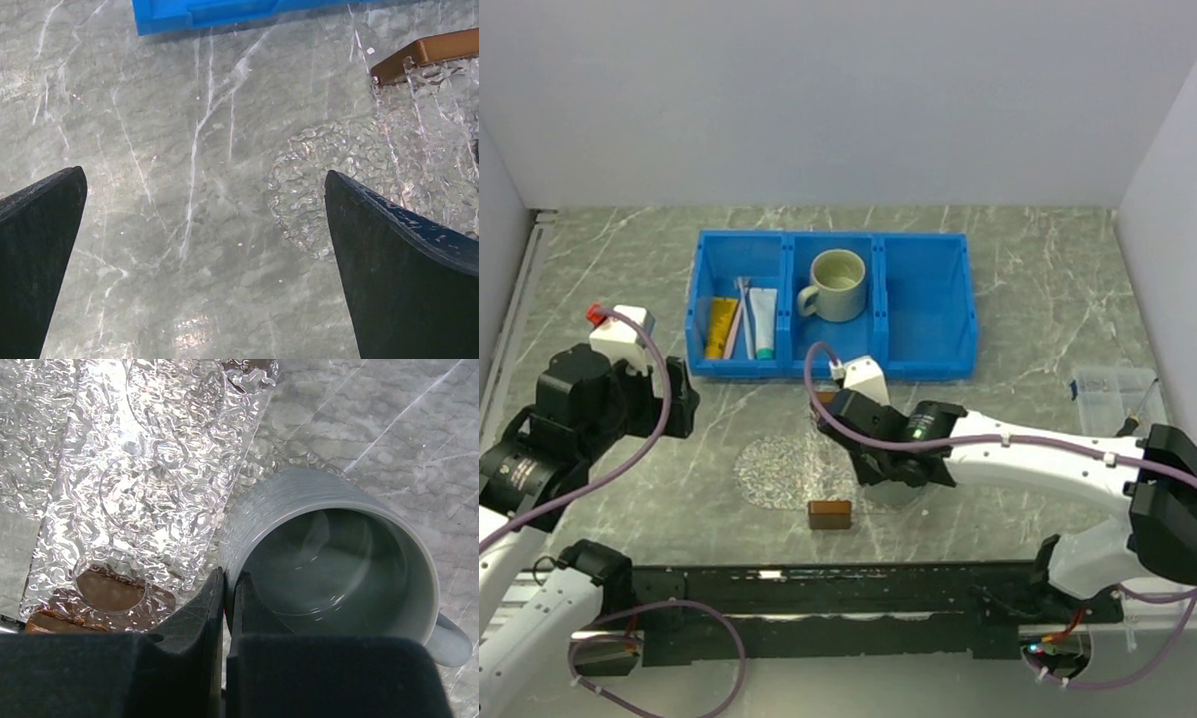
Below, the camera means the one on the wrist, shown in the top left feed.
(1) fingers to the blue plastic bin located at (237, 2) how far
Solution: 0.206 m
